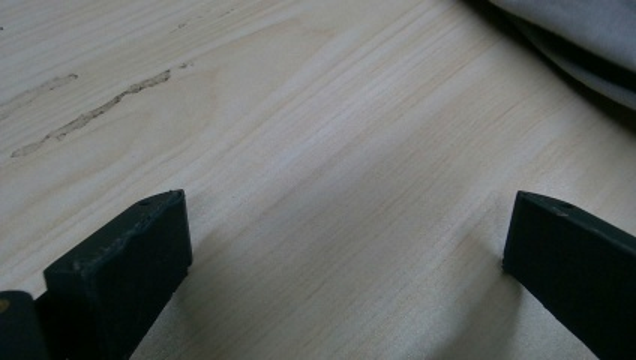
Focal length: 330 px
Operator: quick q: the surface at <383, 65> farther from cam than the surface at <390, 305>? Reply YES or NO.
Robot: YES
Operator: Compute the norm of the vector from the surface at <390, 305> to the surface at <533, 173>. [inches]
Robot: 2.8
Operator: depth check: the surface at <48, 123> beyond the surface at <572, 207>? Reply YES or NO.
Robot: YES
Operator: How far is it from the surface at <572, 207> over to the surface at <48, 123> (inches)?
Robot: 6.6
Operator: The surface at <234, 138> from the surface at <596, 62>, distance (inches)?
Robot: 5.7
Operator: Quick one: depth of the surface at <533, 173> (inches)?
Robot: 4.6
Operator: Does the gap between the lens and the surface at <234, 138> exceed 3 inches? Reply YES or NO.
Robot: YES
